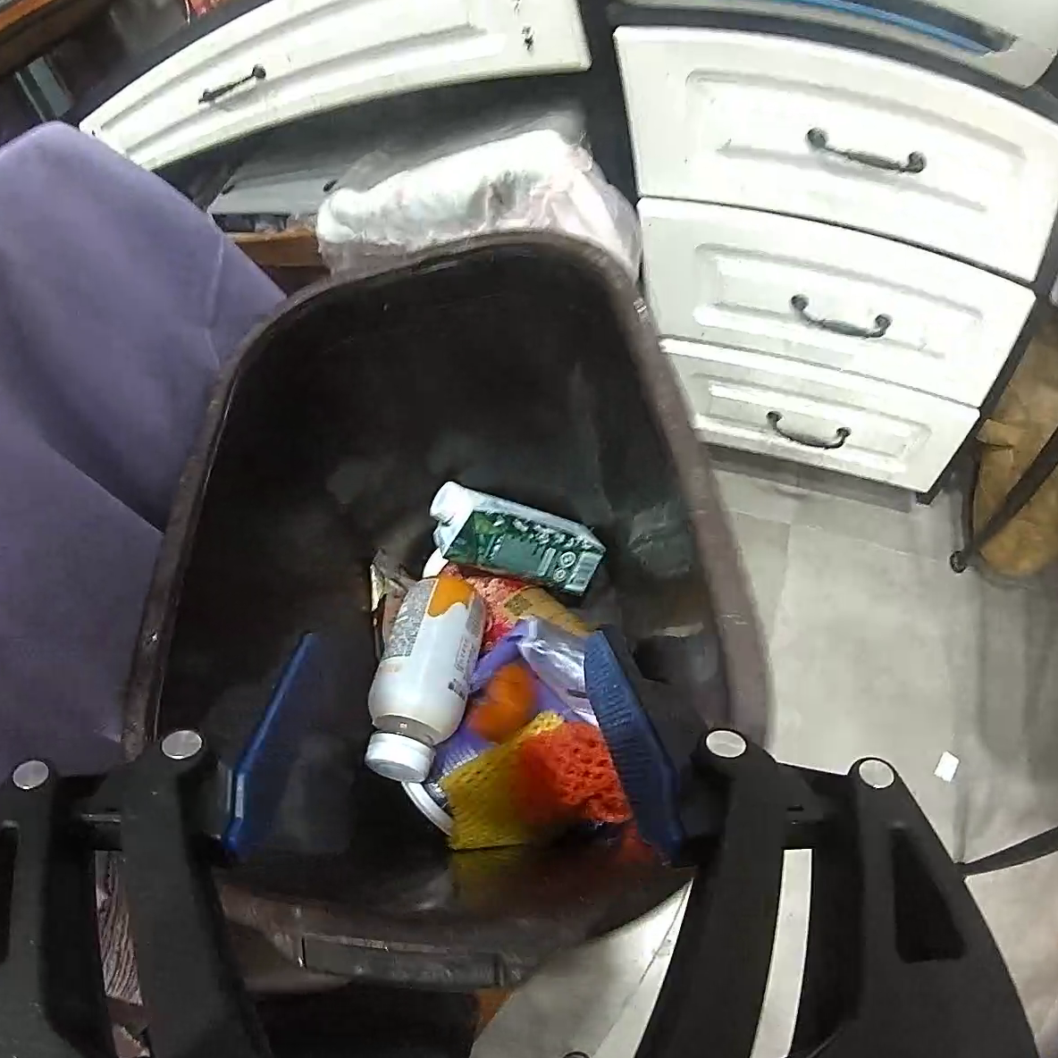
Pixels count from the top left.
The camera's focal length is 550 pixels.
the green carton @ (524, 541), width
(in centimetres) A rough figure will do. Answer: about 5 cm
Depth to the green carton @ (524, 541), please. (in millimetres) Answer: about 397 mm
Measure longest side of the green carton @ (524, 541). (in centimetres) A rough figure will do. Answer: about 13 cm
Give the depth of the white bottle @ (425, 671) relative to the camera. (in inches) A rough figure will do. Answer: about 13 in
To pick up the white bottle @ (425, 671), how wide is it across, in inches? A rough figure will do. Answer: about 2 in
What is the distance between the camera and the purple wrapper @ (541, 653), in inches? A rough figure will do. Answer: about 12 in
